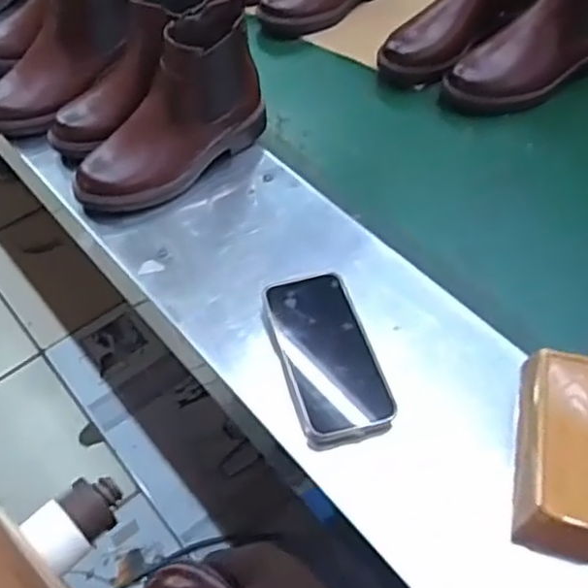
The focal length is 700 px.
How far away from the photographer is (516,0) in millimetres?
928

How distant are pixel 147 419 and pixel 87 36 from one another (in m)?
0.851

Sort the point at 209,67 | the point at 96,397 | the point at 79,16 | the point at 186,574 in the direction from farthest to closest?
the point at 96,397 → the point at 79,16 → the point at 209,67 → the point at 186,574

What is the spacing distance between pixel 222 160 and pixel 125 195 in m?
0.128

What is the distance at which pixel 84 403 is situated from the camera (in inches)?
56.15

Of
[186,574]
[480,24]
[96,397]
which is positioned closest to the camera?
[186,574]

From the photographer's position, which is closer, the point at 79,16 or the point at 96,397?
the point at 79,16

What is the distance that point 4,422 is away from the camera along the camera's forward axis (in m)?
1.395

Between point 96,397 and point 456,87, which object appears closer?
point 456,87

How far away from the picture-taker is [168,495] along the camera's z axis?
1335 mm

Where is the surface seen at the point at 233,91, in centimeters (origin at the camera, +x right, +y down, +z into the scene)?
(-6.9, -22.3, 75.4)

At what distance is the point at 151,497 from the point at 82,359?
351 mm

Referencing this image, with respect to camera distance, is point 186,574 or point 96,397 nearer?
point 186,574

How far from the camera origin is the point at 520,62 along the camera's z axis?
87.7 cm

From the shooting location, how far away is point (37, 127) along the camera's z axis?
810 millimetres

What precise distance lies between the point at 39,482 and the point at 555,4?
3.875 ft

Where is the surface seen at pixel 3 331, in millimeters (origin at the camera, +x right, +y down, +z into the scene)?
(-667, 85, 1529)

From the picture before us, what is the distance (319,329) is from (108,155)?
0.296 metres

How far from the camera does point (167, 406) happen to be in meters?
1.455

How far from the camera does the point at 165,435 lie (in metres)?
1.429

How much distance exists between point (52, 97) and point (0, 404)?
82.4cm

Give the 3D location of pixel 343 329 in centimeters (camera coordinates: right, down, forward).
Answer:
(4.2, 3.2, 65.1)

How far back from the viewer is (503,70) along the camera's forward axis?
87.6 cm
